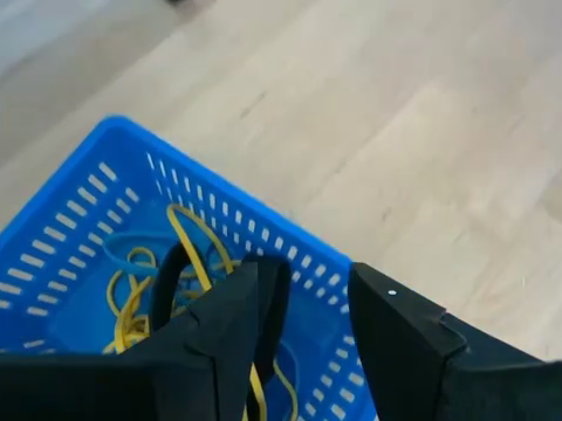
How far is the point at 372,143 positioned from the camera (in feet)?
0.75

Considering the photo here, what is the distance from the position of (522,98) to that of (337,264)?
18.8 centimetres

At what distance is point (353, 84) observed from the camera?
9.43 inches

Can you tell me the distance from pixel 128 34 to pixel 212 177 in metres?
0.15

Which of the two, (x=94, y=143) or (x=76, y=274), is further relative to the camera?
(x=76, y=274)

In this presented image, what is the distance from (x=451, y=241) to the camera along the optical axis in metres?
0.21

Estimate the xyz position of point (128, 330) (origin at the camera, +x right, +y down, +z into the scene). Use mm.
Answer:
(-71, 56, 173)

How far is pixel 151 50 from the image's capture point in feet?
0.78

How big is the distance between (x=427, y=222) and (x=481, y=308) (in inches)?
2.06

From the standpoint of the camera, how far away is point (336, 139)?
0.745ft

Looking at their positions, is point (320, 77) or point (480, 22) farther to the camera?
point (480, 22)

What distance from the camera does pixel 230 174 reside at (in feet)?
0.71

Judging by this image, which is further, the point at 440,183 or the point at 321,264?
the point at 440,183

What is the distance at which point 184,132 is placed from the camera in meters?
0.22

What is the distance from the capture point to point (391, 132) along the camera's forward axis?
0.23 m

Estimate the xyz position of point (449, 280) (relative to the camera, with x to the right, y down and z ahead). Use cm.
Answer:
(9.0, 3.8, 20.6)

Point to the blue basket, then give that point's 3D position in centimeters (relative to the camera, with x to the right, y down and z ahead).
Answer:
(64, 269), at (-10.3, 2.8, 17.5)
